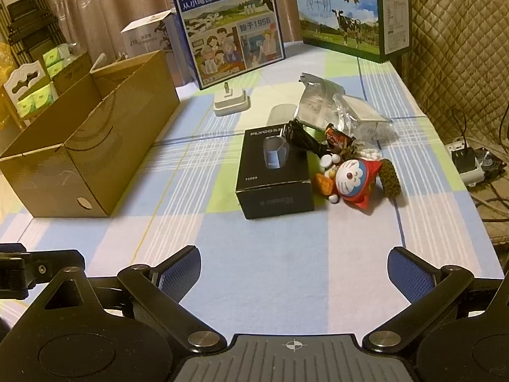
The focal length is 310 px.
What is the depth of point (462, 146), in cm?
73.4
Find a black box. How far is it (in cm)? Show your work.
Position in the image: (274, 185)
Endpoints: (238, 175), (307, 166)
Size in the image = √((307 - 238)² + (175 - 166)²) = 70 px
True size ≈ 7.7 cm
Depth = focal length × true size / size in the image = 310 × 7.7 / 70 = 34.1 cm
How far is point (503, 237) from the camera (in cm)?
59.3
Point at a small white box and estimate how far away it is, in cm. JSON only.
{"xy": [153, 33], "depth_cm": 61.1}
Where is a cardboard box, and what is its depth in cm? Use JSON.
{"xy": [73, 163], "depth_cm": 31.7}
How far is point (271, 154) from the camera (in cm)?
35.7
